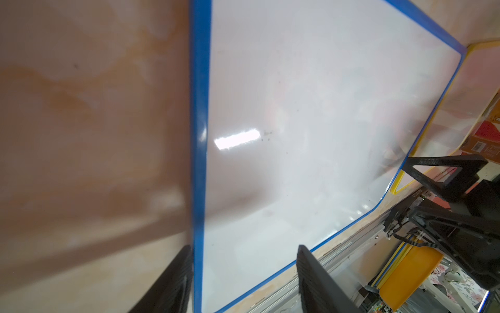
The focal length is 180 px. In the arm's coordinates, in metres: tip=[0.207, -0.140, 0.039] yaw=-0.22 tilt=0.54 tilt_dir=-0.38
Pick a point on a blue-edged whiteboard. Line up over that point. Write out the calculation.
Blue-edged whiteboard: pixel (323, 84)
Spot straight below the gripper: (226, 215)
Offset right in the picture ≈ 0.061 m
Offset up in the picture ≈ 0.073 m
Picture right, in the arm's axes = (cos(yaw), sin(yaw)) = (cos(-0.22), sin(-0.22)) = (0.976, -0.218)
Picture up, in the arm's axes = (-sin(yaw), cos(yaw)) = (0.218, 0.976)
Move = offset right * picture right + offset up * picture up = 0.061 * (0.976, -0.218) + 0.073 * (0.218, 0.976) = (0.075, 0.058) m
New position = tip + move = (0.207, -0.140) + (0.075, 0.058) = (0.282, -0.082) m
Length of the move = sqrt(0.075^2 + 0.058^2) = 0.095 m
Already lined up (within 0.02 m)? 0.095 >= 0.02, so no
